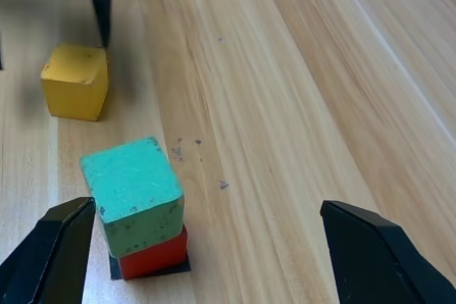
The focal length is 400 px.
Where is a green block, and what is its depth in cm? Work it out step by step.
Location: (134, 186)
Opposite edges: (120, 146), (154, 244)
Size in pixels = sqrt((154 - 120)^2 + (244 - 146)^2) = 104 px
Physical size ≈ 5.4 cm
Distance = focal length * physical size / size in pixels = 400 * 5.4 / 104 = 20.8 cm
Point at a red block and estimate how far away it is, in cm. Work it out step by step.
Location: (167, 254)
Opposite edges: (121, 275), (187, 242)
Size in pixels = sqrt((187 - 121)^2 + (275 - 242)^2) = 74 px
Physical size ≈ 4.4 cm
Distance = focal length * physical size / size in pixels = 400 * 4.4 / 74 = 23.8 cm
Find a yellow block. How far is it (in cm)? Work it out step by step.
Location: (74, 73)
Opposite edges: (70, 118), (78, 46)
Size in pixels = sqrt((78 - 70)^2 + (118 - 46)^2) = 72 px
Physical size ≈ 5.5 cm
Distance = focal length * physical size / size in pixels = 400 * 5.5 / 72 = 30.6 cm
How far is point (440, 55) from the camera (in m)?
0.37
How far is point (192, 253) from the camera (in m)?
0.26
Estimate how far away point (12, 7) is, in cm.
39.7
